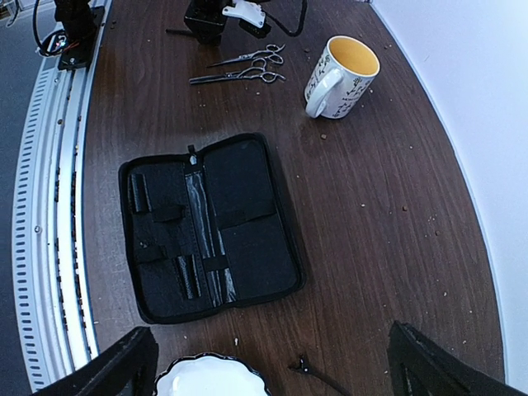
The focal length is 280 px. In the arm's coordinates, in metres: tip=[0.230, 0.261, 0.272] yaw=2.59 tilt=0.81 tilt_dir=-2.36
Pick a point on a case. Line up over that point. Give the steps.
Case: pixel (211, 247)
Spot straight below the gripper: (225, 313)
Offset right in the picture ≈ -0.019 m
Offset up in the picture ≈ 0.085 m
Picture right, in the arm's axes = (cos(yaw), sin(yaw)) = (cos(2.59), sin(2.59)) = (-0.852, 0.524)
Picture up, in the arm's axes = (-sin(yaw), cos(yaw)) = (-0.524, -0.852)
Move = offset right × picture right + offset up × picture up = -0.019 × (-0.852, 0.524) + 0.085 × (-0.524, -0.852) = (-0.028, -0.082) m
Goal = tip + move = (0.230, 0.261) + (-0.028, -0.082) = (0.202, 0.179) m
Distance to move = √((-0.028)² + (-0.082)²) = 0.087 m
Lined up before moving (within 0.02 m)? 0.087 ≥ 0.02, so no
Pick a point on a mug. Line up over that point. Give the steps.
Mug: pixel (352, 55)
Spot straight below the gripper: (225, 313)
Offset right in the picture ≈ 0.180 m
Offset up in the picture ≈ 0.376 m
Picture right, in the arm's axes = (cos(yaw), sin(yaw)) = (cos(2.59), sin(2.59)) = (-0.852, 0.524)
Picture up, in the arm's axes = (-sin(yaw), cos(yaw)) = (-0.524, -0.852)
Move = offset right × picture right + offset up × picture up = 0.180 × (-0.852, 0.524) + 0.376 × (-0.524, -0.852) = (-0.350, -0.226) m
Goal = tip + move = (0.230, 0.261) + (-0.350, -0.226) = (-0.120, 0.035) m
Distance to move = √((-0.350)² + (-0.226)²) = 0.417 m
Lined up before moving (within 0.02 m)? 0.417 ≥ 0.02, so no
